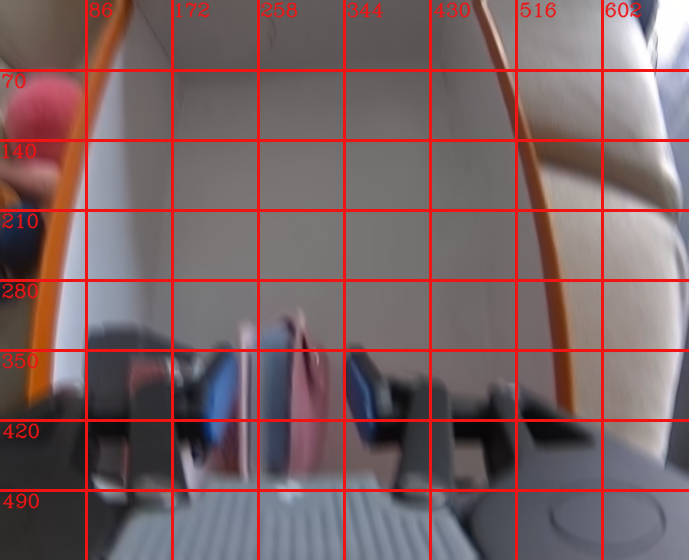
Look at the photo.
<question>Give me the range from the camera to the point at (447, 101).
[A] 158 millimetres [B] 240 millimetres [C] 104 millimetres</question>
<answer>B</answer>
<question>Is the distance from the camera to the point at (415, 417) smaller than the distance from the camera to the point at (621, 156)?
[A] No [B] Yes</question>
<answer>B</answer>
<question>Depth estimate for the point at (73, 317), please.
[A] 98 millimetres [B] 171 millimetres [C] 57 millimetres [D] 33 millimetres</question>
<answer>B</answer>
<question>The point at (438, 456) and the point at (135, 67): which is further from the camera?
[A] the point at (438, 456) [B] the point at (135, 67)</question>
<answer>B</answer>
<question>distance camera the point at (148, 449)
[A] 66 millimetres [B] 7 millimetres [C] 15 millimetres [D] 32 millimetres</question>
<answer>A</answer>
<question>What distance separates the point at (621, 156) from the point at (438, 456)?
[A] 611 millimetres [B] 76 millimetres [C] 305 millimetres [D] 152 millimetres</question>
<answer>C</answer>
